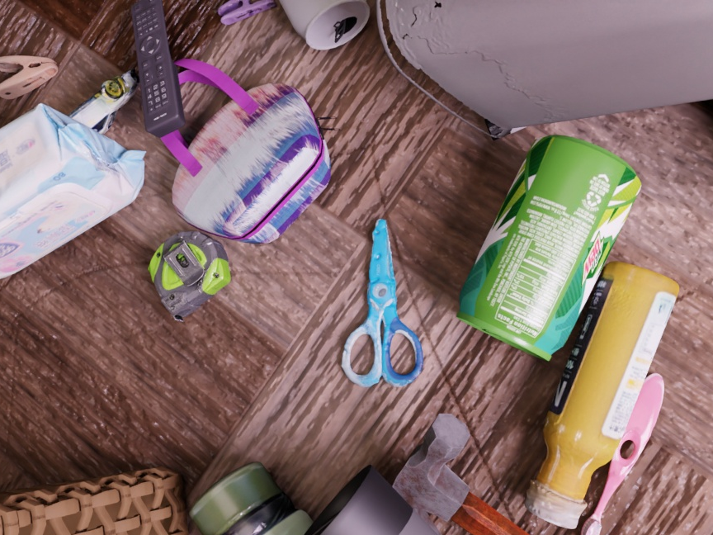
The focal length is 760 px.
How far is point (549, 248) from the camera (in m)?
0.50
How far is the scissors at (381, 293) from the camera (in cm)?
60.1
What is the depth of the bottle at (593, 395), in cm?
53.6
